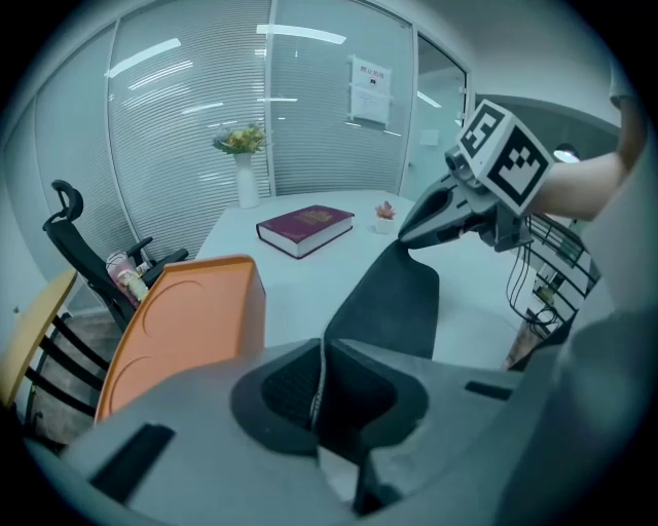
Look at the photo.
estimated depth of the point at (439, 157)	1507 mm
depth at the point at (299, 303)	226 mm
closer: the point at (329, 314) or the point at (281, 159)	The point at (329, 314)
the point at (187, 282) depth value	153 mm
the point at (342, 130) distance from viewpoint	855 mm
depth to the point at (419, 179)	1864 mm
